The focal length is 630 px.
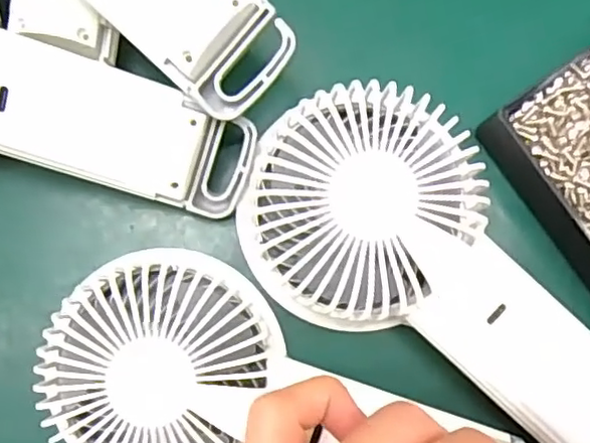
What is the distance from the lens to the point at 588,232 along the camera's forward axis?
0.234 metres

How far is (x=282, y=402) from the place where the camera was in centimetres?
17.9

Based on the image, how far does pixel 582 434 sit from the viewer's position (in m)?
0.212

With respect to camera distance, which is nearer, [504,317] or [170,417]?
[170,417]

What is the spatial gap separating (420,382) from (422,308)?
3.5 centimetres

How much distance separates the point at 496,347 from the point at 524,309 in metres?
0.016

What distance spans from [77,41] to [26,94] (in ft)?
0.099

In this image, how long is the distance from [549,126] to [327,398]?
4.98 inches

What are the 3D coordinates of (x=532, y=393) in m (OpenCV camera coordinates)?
(0.081, 0.059, 0.214)

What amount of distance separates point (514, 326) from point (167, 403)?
0.119 meters

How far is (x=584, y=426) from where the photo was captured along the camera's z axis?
21.2cm

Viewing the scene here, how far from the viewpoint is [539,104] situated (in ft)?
0.762

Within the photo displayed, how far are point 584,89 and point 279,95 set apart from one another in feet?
0.358

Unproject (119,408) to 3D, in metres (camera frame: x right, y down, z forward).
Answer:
(-0.056, 0.060, 0.193)

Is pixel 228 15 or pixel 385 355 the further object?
pixel 385 355

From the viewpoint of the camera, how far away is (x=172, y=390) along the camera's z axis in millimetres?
194

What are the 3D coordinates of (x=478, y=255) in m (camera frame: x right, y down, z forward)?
(0.061, 0.012, 0.213)

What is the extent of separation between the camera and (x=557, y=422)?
21.3cm

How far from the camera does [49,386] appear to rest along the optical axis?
20.3 cm

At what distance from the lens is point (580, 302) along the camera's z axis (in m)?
0.250
